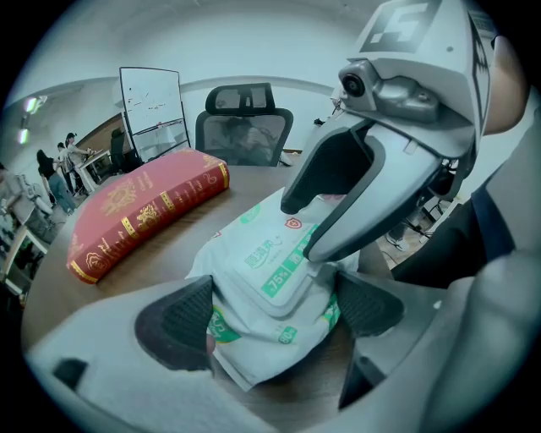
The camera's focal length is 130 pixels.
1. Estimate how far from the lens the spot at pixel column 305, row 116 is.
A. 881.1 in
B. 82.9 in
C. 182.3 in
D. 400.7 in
B.
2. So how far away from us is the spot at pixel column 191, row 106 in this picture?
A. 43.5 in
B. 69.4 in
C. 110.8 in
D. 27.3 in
B.
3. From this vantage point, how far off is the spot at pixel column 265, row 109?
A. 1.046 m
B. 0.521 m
B.
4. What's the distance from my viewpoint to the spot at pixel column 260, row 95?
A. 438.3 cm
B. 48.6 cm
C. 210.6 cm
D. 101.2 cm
B.
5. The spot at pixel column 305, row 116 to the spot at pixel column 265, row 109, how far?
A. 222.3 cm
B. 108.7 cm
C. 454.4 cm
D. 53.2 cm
A.
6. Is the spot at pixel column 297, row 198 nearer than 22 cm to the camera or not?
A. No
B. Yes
B.
